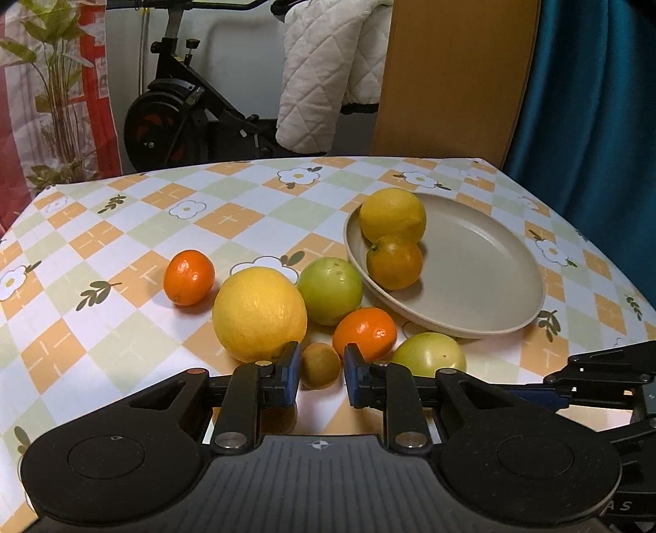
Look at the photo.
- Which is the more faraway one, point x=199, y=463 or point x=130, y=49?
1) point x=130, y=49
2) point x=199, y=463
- 1
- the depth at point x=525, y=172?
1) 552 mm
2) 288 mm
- 1
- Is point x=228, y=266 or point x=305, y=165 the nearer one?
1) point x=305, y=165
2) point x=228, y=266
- 2
